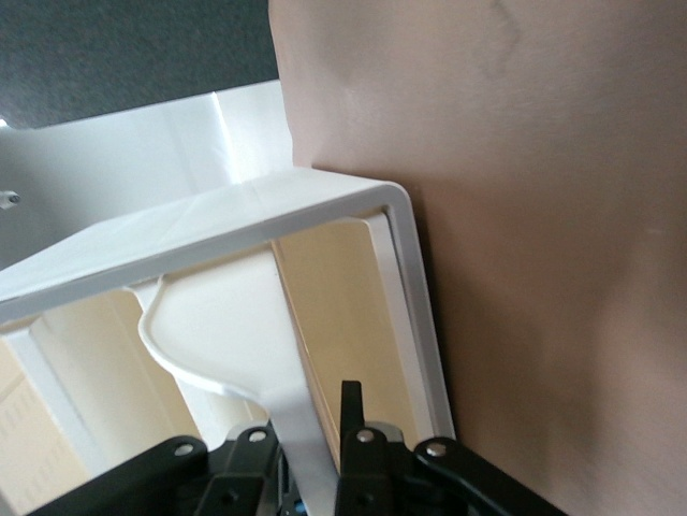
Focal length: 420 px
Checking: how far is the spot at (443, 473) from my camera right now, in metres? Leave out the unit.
0.101
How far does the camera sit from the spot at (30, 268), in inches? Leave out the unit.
11.2
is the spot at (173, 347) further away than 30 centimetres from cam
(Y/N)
N
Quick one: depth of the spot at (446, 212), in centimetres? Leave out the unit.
22.2
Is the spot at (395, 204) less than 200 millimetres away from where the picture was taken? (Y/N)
N
